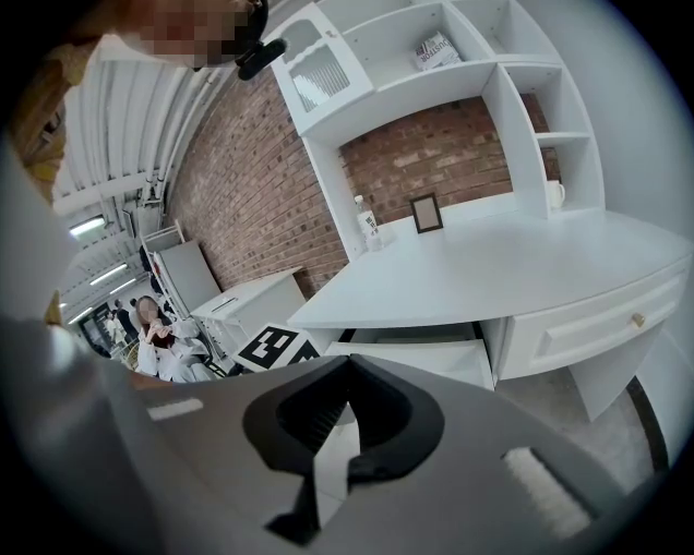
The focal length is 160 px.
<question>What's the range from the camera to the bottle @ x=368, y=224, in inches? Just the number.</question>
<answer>23.2</answer>
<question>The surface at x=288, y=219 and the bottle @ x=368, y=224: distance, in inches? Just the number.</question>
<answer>25.8</answer>
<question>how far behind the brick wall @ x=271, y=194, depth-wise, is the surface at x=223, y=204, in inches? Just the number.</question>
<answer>9.4</answer>
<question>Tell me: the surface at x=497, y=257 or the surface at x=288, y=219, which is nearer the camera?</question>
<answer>surface at x=497, y=257</answer>
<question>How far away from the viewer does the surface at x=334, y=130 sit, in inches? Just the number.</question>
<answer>19.4</answer>
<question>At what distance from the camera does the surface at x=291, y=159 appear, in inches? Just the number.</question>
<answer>32.1</answer>
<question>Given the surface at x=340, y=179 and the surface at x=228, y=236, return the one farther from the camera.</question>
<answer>surface at x=228, y=236</answer>
